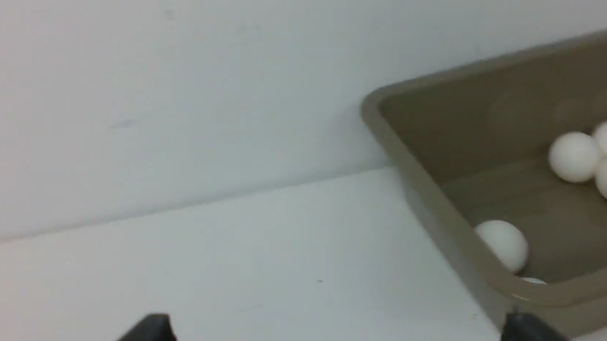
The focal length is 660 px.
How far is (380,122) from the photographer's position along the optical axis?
0.477 metres

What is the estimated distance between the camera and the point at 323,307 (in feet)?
1.581

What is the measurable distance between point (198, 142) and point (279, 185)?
0.092 meters

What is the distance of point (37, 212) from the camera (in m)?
0.540

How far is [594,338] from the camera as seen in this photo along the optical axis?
0.428m

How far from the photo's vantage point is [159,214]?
57.7cm

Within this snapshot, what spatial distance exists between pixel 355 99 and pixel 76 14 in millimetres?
221

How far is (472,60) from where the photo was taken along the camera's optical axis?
1.804 ft

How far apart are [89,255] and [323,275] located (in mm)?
194

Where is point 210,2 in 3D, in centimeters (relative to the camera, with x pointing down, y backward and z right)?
(-11.6, -46.4, -6.4)

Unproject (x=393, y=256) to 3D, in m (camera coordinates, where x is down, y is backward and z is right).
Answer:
(0.069, -0.518, 0.072)

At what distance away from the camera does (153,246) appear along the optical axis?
21.50 inches

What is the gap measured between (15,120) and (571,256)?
41.6 centimetres

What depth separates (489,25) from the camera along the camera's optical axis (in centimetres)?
53.4

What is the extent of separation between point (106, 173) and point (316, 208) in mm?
176

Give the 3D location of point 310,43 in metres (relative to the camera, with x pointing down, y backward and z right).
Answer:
(-0.096, -0.504, 0.006)

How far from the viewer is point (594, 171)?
52.0 centimetres

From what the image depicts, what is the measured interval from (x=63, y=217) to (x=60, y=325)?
3.94 inches
